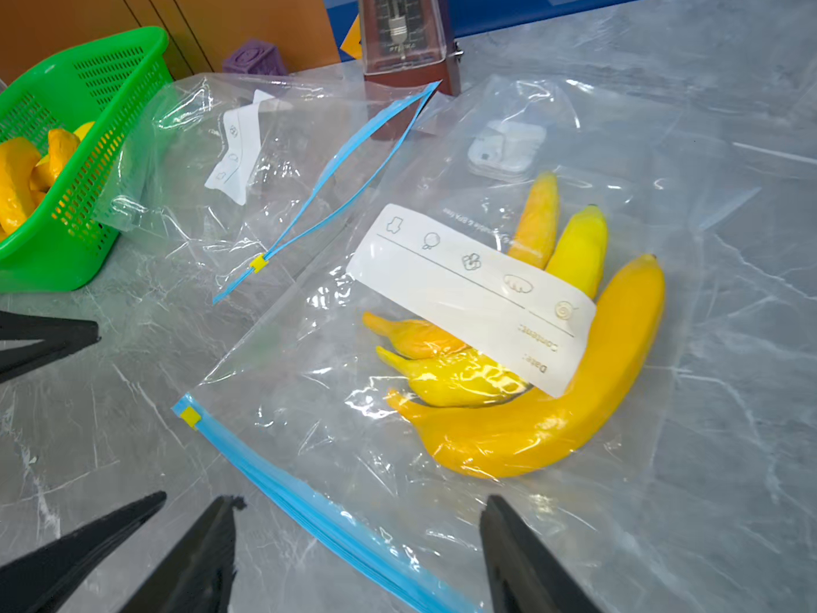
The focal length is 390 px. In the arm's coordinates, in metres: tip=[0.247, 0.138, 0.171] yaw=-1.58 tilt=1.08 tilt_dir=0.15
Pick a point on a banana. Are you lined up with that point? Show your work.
Banana: pixel (500, 441)
Going straight down, the gripper lands at: (441, 553)
Error right in the picture ≈ 0.042 m
Error up in the picture ≈ 0.050 m
Picture right, in the arm's axes = (cos(yaw), sin(yaw)) = (cos(-1.58), sin(-1.58)) = (-0.009, -1.000)
Picture up, in the arm's axes = (-sin(yaw), cos(yaw)) = (1.000, -0.009)
Move = error right × picture right + error up × picture up = 0.042 × (-0.009, -1.000) + 0.050 × (1.000, -0.009) = (0.050, -0.042) m
New position = tip + move = (0.247, 0.138) + (0.050, -0.042) = (0.297, 0.096) m
Length of the move = √(0.050² + (-0.042)²) = 0.065 m
Lined up (within 0.02 m)? 0.065 ≥ 0.02, so no
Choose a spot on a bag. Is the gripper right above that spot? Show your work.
Bag: pixel (249, 157)
Going straight down, the gripper lands at: (441, 553)
Error right in the picture ≈ -0.158 m
Error up in the picture ≈ 0.327 m
Picture right, in the arm's axes = (cos(yaw), sin(yaw)) = (cos(-1.58), sin(-1.58)) = (-0.009, -1.000)
Picture up, in the arm's axes = (-sin(yaw), cos(yaw)) = (1.000, -0.009)
Move = error right × picture right + error up × picture up = -0.158 × (-0.009, -1.000) + 0.327 × (1.000, -0.009) = (0.328, 0.155) m
New position = tip + move = (0.247, 0.138) + (0.328, 0.155) = (0.575, 0.293) m
Length of the move = √(0.328² + 0.155²) = 0.363 m
Lined up (within 0.02 m)? 0.363 ≥ 0.02, so no
